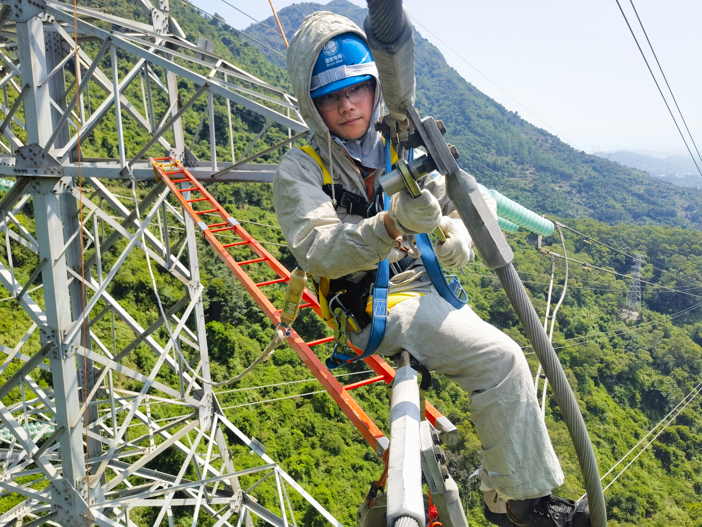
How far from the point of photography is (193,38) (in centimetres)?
4088

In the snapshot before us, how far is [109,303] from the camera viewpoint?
554cm

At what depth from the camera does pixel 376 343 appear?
215 cm

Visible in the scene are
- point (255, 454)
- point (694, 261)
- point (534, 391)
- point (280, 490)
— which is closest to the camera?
point (534, 391)

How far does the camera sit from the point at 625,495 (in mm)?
28406

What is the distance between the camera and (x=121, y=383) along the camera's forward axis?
16844mm

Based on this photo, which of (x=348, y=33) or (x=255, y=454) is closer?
(x=348, y=33)

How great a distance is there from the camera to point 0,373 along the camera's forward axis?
4918 millimetres

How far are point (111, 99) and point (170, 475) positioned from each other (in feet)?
14.9

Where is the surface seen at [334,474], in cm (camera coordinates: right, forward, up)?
(-68, 2058, -852)

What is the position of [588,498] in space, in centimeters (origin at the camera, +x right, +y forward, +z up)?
(73, 156, -72)

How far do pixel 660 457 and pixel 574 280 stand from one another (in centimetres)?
1680

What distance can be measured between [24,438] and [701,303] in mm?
55282

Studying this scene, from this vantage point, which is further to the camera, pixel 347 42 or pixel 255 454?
pixel 255 454

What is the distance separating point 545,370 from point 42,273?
4.53 metres

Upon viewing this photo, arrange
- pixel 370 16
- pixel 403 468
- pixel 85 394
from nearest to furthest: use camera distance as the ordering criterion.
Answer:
pixel 370 16 → pixel 403 468 → pixel 85 394

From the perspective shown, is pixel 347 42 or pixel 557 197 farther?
pixel 557 197

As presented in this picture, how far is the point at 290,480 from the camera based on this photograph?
5801 mm

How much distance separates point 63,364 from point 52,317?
44 cm

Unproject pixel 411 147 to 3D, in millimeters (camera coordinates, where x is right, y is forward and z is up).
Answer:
(187, 1576, 358)

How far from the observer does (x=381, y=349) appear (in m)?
2.27

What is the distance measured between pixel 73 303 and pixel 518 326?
34337 millimetres

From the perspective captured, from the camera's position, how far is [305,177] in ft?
7.18
